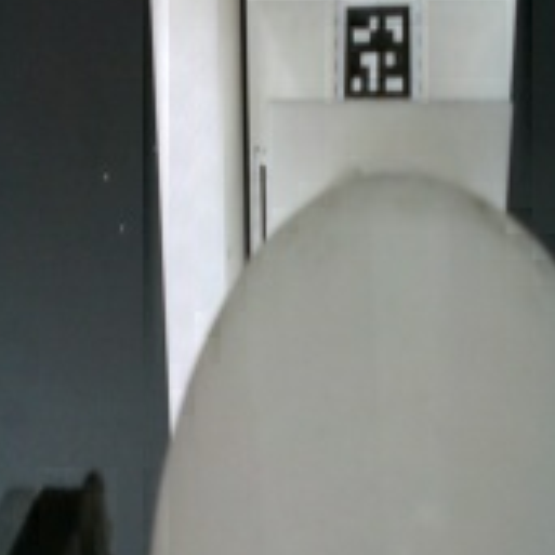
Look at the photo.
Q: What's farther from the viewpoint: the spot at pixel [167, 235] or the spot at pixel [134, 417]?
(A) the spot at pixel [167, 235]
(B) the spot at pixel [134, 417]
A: B
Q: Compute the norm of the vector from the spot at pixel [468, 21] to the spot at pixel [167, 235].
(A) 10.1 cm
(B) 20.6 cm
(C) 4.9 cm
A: A
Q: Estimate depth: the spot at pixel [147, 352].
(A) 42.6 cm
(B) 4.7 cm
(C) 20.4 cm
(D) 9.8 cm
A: C
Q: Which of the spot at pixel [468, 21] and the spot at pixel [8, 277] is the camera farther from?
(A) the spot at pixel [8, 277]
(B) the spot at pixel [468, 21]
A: A
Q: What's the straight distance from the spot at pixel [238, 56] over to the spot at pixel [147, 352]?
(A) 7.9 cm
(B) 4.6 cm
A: A
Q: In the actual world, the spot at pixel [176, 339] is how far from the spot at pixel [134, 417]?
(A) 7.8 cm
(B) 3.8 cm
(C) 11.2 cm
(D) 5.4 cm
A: D
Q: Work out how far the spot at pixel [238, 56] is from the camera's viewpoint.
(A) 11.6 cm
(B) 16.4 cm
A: B
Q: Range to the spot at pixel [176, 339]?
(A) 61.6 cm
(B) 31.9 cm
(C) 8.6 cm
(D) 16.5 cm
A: D
